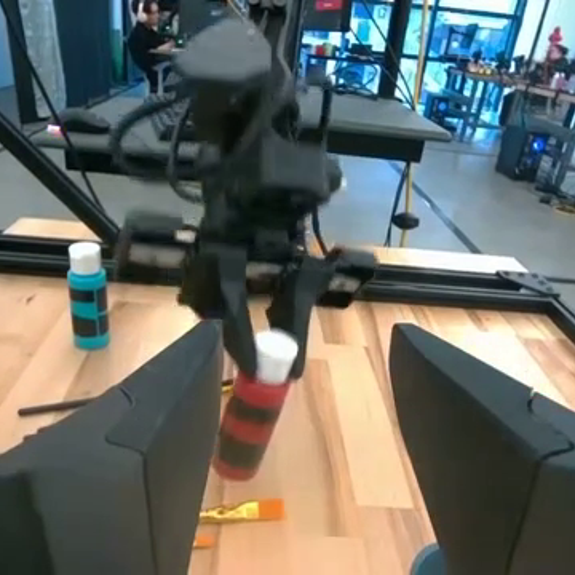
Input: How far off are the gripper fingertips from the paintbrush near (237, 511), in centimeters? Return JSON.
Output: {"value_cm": 26.5}
